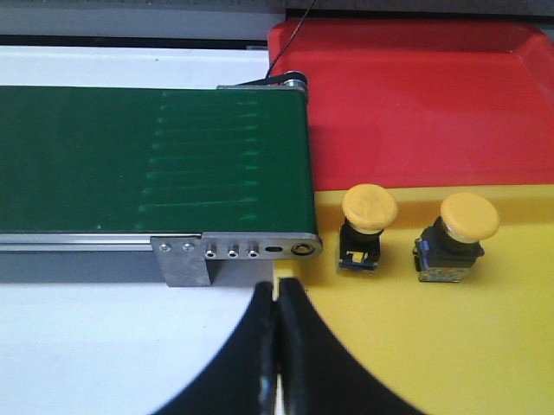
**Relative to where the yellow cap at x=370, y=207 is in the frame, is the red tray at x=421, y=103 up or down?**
up

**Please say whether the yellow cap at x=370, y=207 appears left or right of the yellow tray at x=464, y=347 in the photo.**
left

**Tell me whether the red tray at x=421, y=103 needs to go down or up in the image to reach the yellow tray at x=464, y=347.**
down

